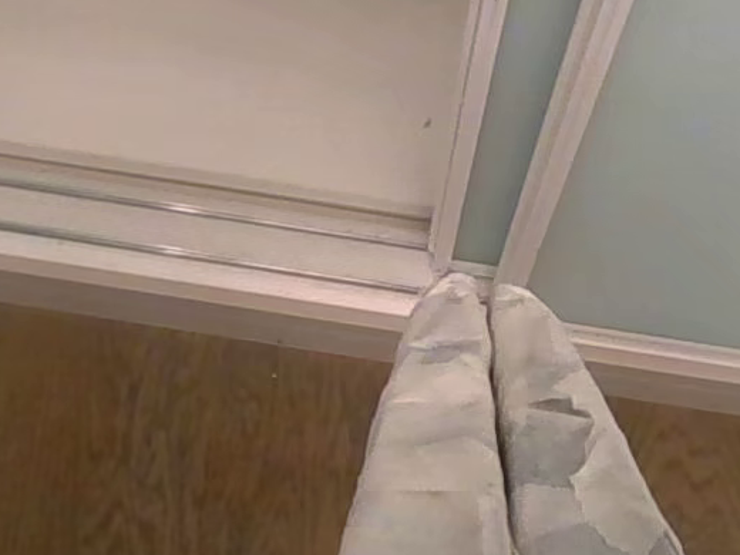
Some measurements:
**Question:** Check whether pixel x=574, y=91 lies at a greater depth than pixel x=400, y=44. Answer yes or no.
**Answer:** no

**Question:** Report the depth value at pixel x=254, y=64. Use cm.
**Answer:** 80.1

**Question:** Is distance camera to pixel x=177, y=238 smaller than 100 cm? Answer yes or no.
**Answer:** yes

**Question:** Less than 100 cm between the lens and pixel x=6, y=292? Answer yes or no.
**Answer:** yes

**Question:** Where along the depth axis is pixel x=293, y=402, counting from the camera (cm)?
**Answer:** 73.6

**Question:** Report the depth value at pixel x=144, y=387. Use cm.
**Answer:** 73.4

